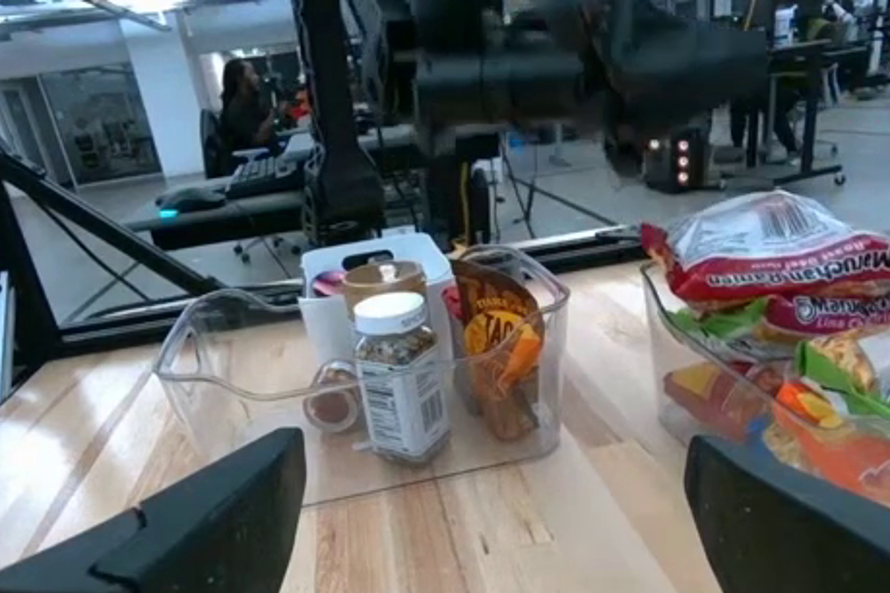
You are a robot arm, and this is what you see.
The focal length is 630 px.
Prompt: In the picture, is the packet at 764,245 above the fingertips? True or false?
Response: true

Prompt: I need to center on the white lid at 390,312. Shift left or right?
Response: left

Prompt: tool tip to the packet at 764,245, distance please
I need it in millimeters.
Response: 303 mm

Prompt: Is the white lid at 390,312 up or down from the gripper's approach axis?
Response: down

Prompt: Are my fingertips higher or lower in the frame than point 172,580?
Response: higher

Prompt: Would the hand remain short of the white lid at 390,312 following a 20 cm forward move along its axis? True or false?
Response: true

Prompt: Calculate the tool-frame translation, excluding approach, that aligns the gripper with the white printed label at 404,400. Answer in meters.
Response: 0.034 m left and 0.108 m down

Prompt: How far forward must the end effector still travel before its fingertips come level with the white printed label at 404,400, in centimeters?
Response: 25.8 cm

